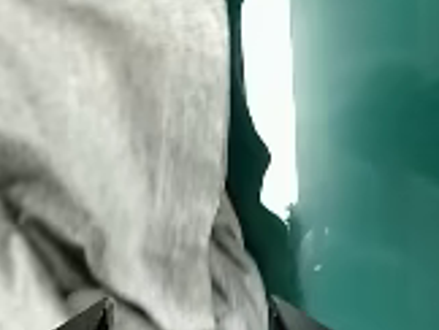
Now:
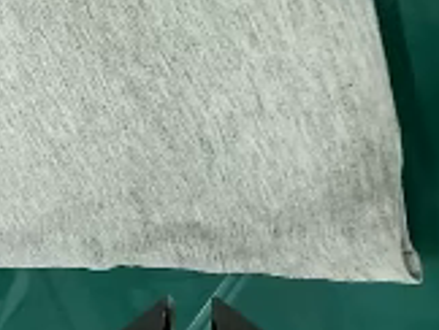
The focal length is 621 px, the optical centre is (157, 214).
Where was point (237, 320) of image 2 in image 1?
on the gripper
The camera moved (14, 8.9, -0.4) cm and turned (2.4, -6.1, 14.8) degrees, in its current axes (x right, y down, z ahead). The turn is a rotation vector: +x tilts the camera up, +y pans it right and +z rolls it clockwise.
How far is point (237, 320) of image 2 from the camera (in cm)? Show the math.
Match in image 1: it moves with the camera, so can't triangulate
Estimated depth ≈ 17.3 cm
